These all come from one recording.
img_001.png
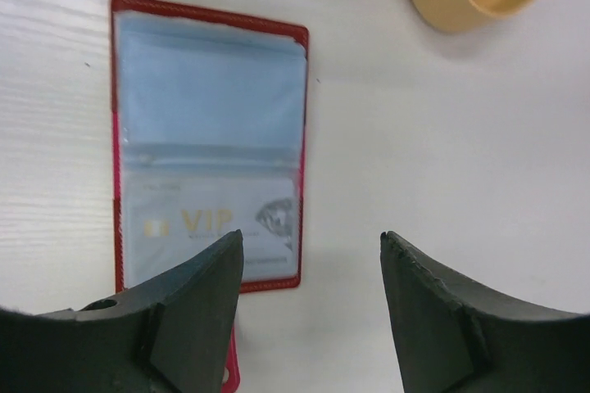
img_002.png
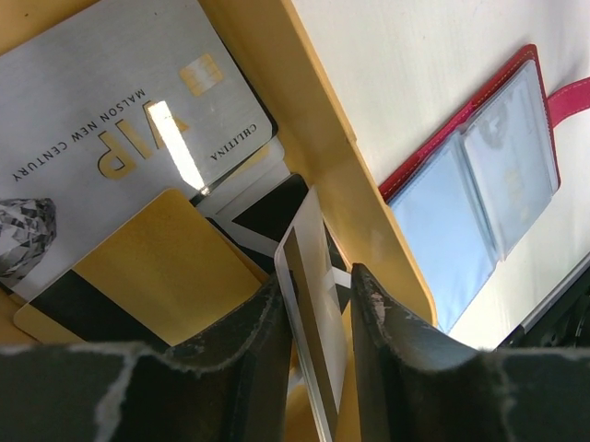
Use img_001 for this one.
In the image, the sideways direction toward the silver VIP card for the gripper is left.
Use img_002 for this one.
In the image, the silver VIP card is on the left.
